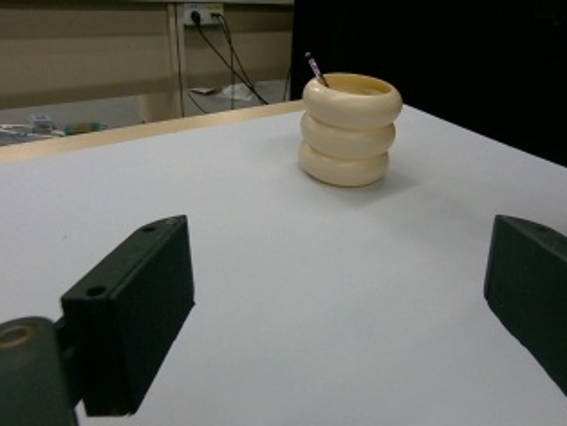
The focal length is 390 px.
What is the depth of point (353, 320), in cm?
26.9
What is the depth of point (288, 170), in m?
0.44
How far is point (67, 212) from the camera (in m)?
0.34
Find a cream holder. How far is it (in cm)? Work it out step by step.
Location: (353, 112)
Opposite edges: (300, 126), (394, 132)
Apparent size = sqrt((394 - 300)^2 + (132 - 126)^2) = 94 px
Actual size ≈ 9.7 cm
Distance = focal length * actual size / apparent size = 390 * 9.7 / 94 = 40.2 cm
